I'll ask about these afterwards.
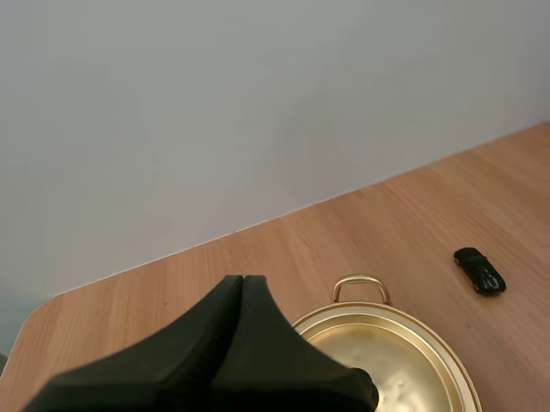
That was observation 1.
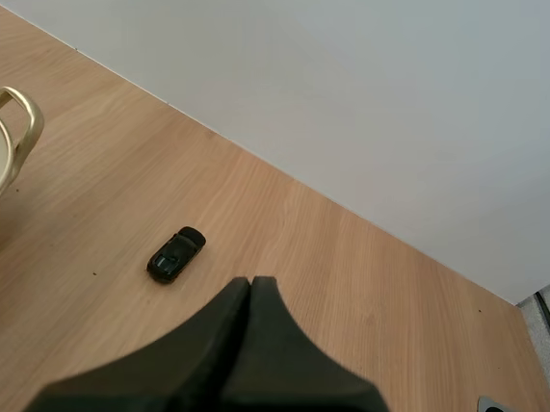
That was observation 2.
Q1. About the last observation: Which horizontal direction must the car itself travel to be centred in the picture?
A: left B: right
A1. B

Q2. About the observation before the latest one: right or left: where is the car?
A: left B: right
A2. B

